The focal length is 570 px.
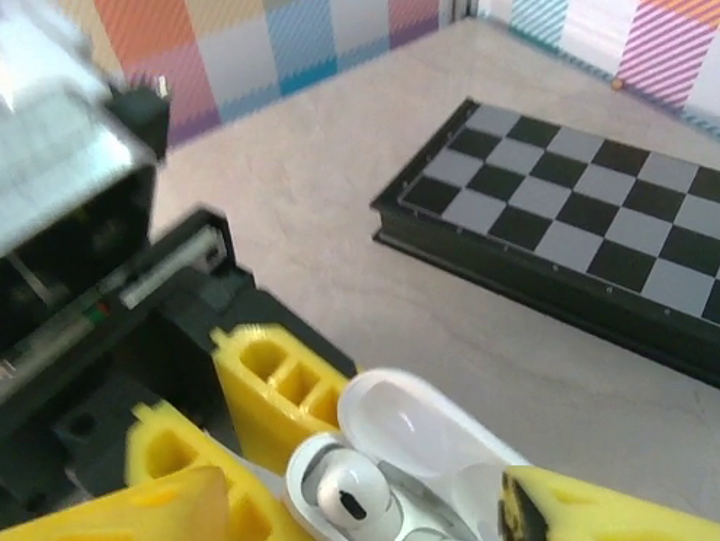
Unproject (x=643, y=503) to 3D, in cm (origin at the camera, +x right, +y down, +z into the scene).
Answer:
(3.7, 3.1, 7.4)

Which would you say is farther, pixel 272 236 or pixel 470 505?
pixel 272 236

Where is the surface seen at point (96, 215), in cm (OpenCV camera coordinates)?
(-5.3, -1.1, 11.4)

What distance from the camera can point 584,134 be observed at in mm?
519

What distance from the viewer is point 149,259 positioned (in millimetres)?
161

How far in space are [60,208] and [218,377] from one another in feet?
0.233

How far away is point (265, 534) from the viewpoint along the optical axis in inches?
5.11

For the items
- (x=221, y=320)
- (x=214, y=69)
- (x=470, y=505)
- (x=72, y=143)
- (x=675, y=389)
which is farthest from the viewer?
(x=214, y=69)

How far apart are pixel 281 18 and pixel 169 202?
0.273 meters

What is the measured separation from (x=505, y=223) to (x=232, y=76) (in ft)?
1.322

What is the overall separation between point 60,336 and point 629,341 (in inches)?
15.16

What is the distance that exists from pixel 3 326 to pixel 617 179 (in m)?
0.470

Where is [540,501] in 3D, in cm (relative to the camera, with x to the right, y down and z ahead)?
(2.4, 3.1, 7.6)

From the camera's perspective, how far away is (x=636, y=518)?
0.232ft

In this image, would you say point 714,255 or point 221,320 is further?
point 714,255

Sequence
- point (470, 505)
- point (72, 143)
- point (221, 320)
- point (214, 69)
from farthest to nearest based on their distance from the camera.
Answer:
point (214, 69)
point (221, 320)
point (470, 505)
point (72, 143)

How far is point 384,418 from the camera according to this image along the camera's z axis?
12.7 cm

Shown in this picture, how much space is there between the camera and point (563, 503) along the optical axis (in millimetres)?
75

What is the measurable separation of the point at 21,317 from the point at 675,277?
413 millimetres

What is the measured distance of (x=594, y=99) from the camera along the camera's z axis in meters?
0.626

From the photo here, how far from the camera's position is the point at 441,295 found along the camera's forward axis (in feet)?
1.522

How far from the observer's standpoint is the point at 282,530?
127 mm

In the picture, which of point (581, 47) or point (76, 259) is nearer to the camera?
point (76, 259)
